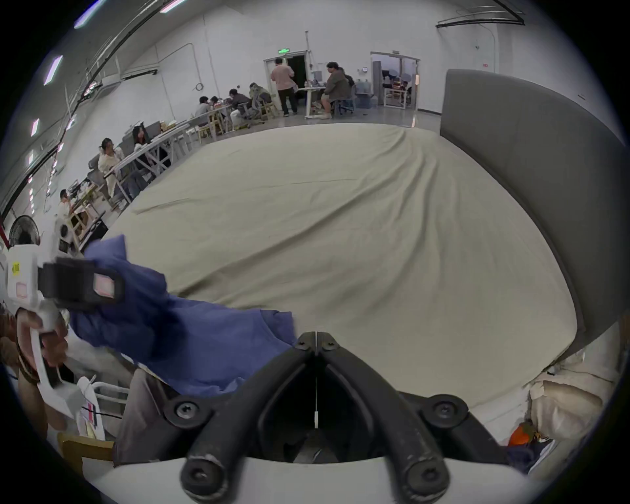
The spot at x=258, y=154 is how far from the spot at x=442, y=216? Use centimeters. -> ~80 cm
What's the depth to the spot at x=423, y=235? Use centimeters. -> ~35 cm
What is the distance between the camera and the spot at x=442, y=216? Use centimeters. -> ~39 cm
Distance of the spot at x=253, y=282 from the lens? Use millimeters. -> ~322 mm
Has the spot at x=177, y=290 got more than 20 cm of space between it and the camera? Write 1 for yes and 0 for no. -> 1
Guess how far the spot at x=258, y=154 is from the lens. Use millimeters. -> ~783 mm
